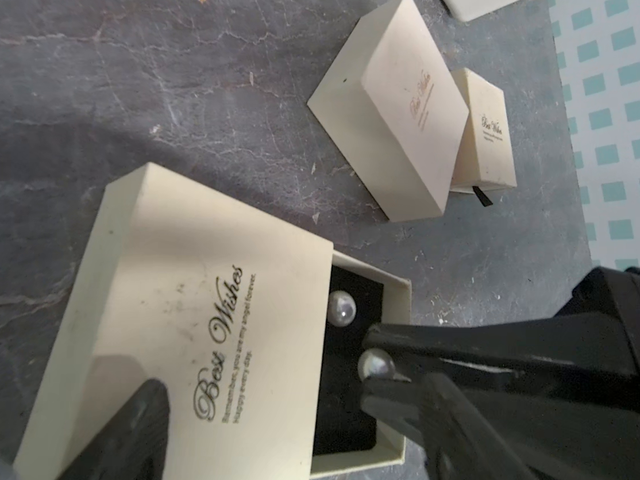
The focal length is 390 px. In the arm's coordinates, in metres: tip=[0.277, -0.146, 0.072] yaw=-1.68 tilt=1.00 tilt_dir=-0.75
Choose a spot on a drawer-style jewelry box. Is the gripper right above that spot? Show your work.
Drawer-style jewelry box: at (212, 326)
Going straight down, the gripper lands at: (230, 386)
Offset right in the image ≈ -0.007 m
Offset up in the image ≈ 0.015 m
Image right, in the arm's axes = (cos(yaw), sin(yaw)) = (cos(-1.68), sin(-1.68)) = (-0.109, -0.994)
Image up, in the arm's axes = (-sin(yaw), cos(yaw)) = (0.994, -0.109)
Move = offset right × image right + offset up × image up = -0.007 × (-0.109, -0.994) + 0.015 × (0.994, -0.109) = (0.016, 0.005) m
New position = tip + move = (0.277, -0.146) + (0.016, 0.005) = (0.293, -0.141) m
Distance to move = √(0.016² + 0.005²) = 0.017 m
Lined up (within 0.02 m)? 0.017 < 0.02, so yes
